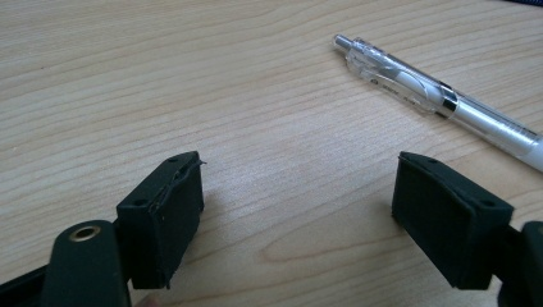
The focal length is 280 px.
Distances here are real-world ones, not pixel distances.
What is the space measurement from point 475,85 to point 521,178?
50 mm

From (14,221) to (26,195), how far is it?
1.0cm

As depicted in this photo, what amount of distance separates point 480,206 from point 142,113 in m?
0.126

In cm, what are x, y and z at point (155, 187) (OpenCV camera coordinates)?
(-2.8, 0.9, 6.9)

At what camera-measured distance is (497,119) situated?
114 mm

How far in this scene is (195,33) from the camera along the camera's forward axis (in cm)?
15.2

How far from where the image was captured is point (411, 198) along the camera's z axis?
8.1 centimetres

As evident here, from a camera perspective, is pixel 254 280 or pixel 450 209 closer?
pixel 450 209

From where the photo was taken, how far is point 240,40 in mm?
150

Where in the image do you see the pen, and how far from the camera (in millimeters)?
[441, 99], 120 millimeters

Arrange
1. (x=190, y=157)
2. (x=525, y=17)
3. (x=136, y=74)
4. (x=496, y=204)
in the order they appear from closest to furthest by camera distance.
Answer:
(x=496, y=204)
(x=190, y=157)
(x=136, y=74)
(x=525, y=17)

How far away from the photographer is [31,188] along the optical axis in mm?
108

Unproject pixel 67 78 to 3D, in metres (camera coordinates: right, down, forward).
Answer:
(-0.100, -0.037, 0.136)

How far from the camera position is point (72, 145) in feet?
0.385

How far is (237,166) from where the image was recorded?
0.369 ft

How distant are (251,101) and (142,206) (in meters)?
0.079

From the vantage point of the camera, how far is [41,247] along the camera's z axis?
0.097 meters

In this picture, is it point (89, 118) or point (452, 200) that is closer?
point (452, 200)
